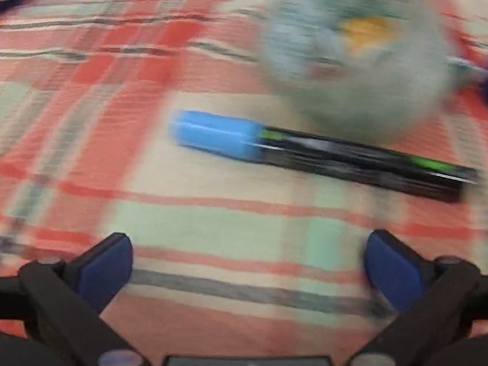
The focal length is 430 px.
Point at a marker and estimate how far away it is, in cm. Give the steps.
Pixel: (320, 155)
Edges: (319, 174), (327, 137)
Span in pixels = sqrt((327 - 319)^2 + (174 - 137)^2) = 38 px
Actual span: about 1.6 cm
Depth = focal length * actual span / span in pixels = 430 * 1.6 / 38 = 18.1 cm
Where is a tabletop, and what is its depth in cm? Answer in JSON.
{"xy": [27, 135], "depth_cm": 21.1}
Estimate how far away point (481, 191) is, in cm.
17.1
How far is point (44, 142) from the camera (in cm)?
20.7
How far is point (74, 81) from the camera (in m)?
0.251
